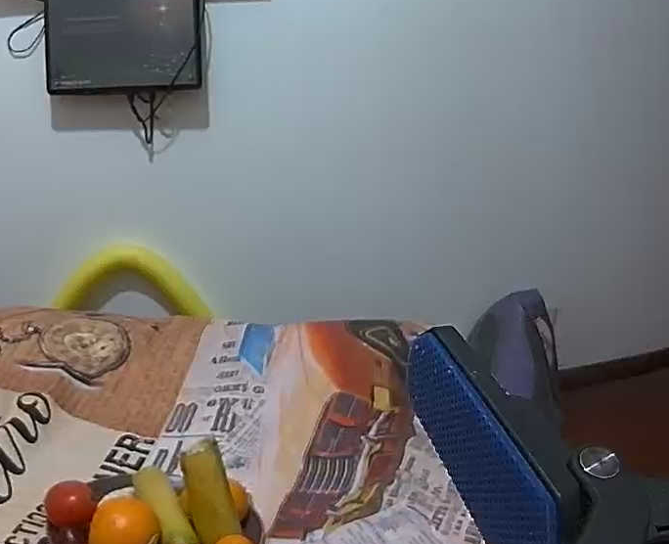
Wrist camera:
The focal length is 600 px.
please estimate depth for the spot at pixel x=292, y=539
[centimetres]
52.3 centimetres
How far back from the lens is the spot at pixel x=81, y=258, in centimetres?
151.2 centimetres
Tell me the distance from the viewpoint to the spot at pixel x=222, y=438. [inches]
26.5 inches
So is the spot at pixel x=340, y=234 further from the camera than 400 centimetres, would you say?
no
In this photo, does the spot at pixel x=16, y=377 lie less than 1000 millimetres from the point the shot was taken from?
yes
